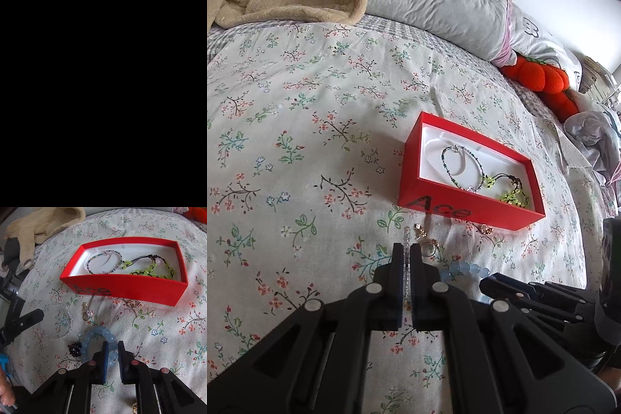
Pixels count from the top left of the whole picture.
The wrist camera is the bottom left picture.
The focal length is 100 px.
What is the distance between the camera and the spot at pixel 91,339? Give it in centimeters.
14.7cm.
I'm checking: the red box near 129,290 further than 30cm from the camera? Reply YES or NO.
NO.
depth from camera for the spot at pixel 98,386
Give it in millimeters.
106mm.
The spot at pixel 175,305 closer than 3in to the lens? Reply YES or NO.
NO.
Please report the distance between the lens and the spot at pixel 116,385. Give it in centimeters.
10.2cm.
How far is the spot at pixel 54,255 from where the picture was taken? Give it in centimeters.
33.2cm.
